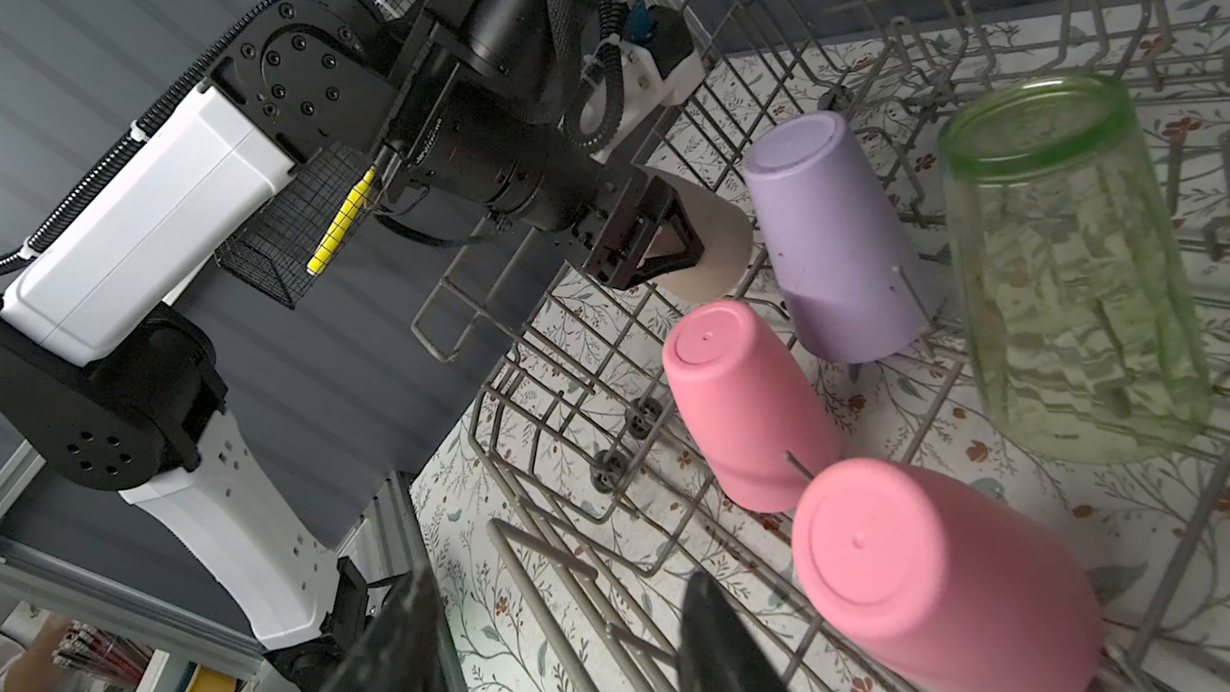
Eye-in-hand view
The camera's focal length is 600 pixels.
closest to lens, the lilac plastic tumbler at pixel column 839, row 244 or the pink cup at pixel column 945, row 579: the pink cup
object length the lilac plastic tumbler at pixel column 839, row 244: 140mm
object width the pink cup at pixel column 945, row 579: 67mm
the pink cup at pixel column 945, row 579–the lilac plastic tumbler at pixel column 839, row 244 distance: 171mm
